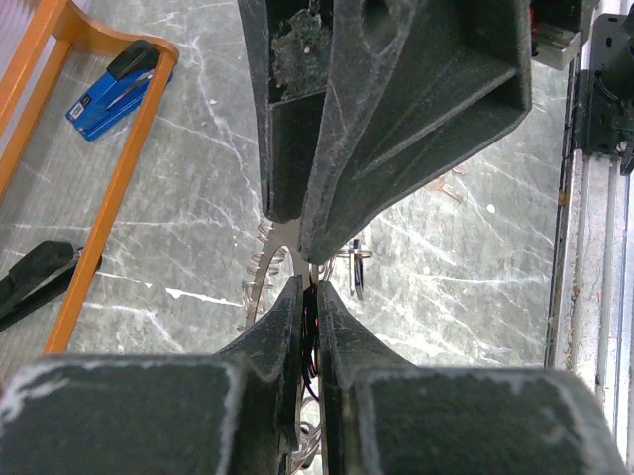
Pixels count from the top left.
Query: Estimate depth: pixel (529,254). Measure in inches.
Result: 17.1 inches
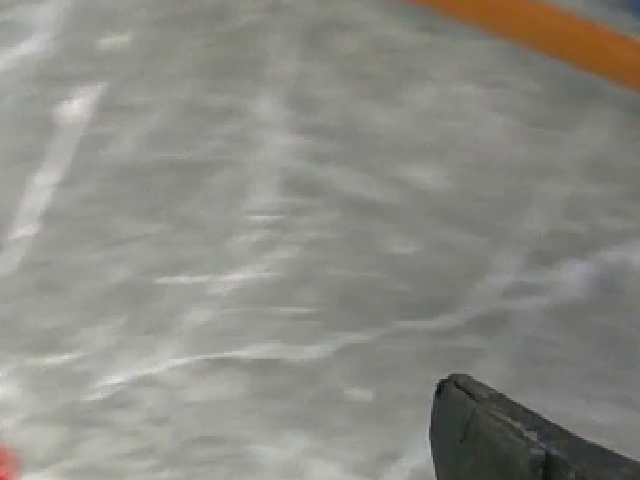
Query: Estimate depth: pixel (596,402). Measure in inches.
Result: 14.3 inches
